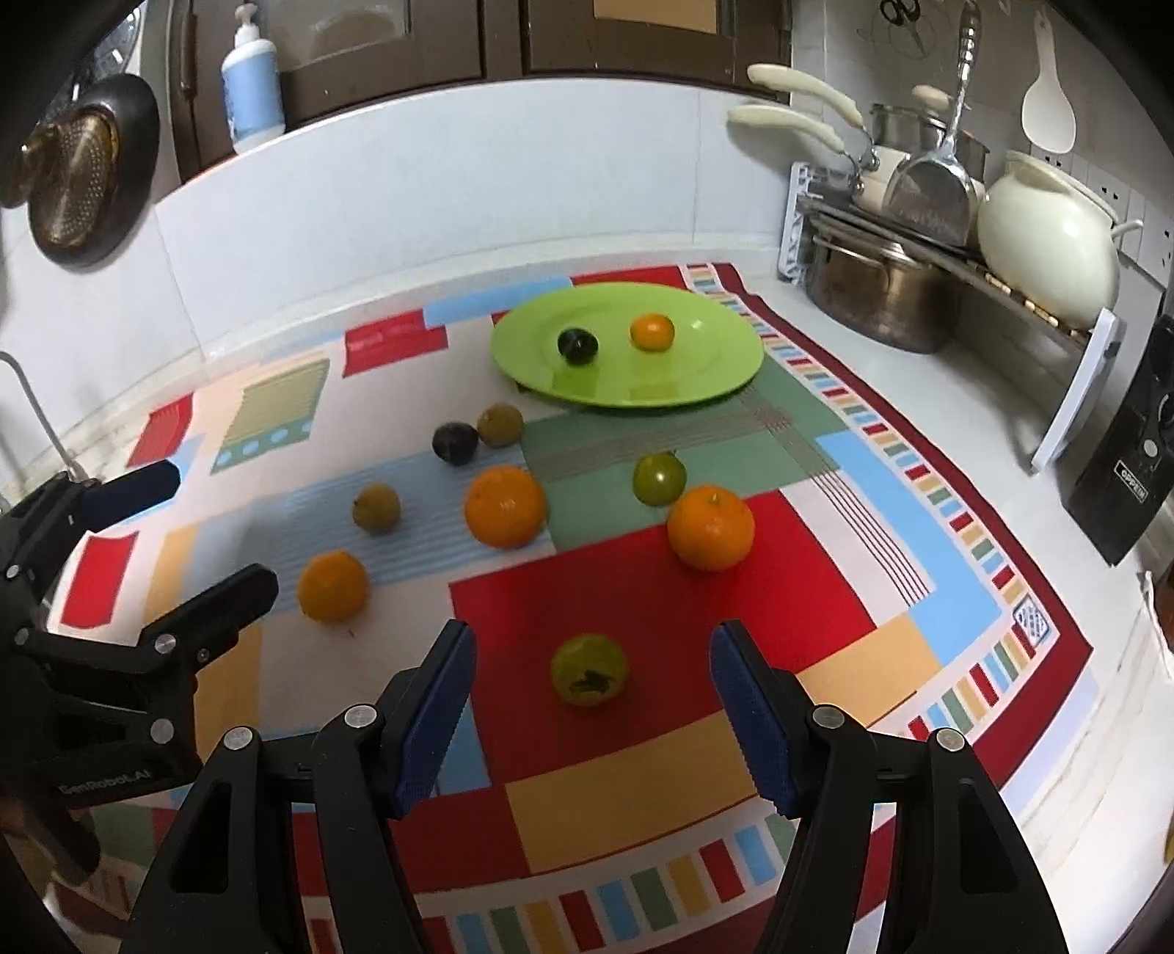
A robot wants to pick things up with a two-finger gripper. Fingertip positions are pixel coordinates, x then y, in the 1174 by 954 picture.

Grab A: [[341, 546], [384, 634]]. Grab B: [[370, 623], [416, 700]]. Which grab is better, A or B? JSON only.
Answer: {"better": "A", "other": "misses"}

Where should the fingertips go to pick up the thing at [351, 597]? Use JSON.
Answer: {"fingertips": [[296, 633], [388, 565]]}

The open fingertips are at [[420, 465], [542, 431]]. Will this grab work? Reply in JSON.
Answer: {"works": true}

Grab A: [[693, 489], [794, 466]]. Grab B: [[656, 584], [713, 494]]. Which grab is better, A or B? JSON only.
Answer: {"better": "B", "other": "misses"}

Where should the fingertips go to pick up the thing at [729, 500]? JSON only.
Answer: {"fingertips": [[644, 527], [768, 561]]}

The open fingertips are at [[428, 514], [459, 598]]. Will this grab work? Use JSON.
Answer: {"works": false, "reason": "misses"}

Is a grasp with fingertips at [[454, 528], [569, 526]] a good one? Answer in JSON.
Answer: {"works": true}

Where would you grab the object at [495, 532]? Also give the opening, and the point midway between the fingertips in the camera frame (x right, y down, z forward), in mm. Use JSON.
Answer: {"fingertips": [[460, 552], [555, 503]], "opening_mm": 56, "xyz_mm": [-43, 11, 225]}

